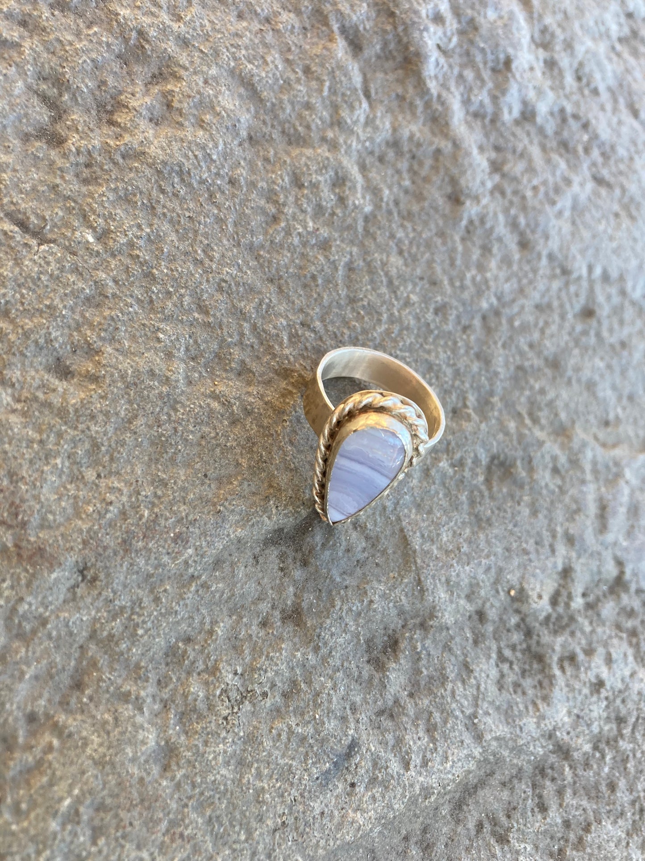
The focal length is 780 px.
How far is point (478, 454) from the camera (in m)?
0.142
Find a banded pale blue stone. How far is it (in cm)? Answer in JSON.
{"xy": [363, 470], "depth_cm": 11.7}
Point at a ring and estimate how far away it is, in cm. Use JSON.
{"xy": [368, 430], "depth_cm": 11.5}
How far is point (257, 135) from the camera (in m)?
0.135
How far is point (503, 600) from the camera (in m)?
0.138
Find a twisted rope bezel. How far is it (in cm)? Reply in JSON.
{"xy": [356, 409], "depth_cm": 11.7}
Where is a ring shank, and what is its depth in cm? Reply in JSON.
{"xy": [375, 376], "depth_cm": 13.7}
